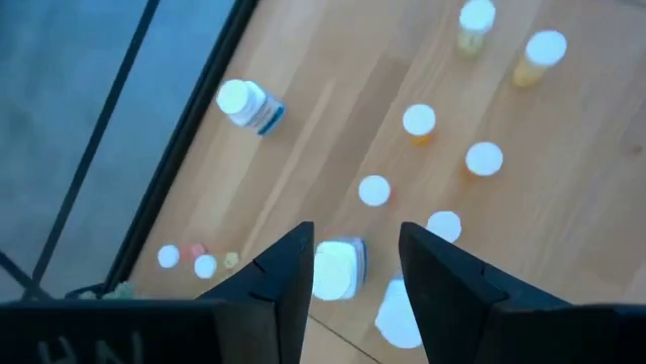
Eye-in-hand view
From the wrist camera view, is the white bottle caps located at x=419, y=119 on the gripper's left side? No
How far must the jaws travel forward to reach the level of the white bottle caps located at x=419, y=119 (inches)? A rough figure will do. It's 7 in.
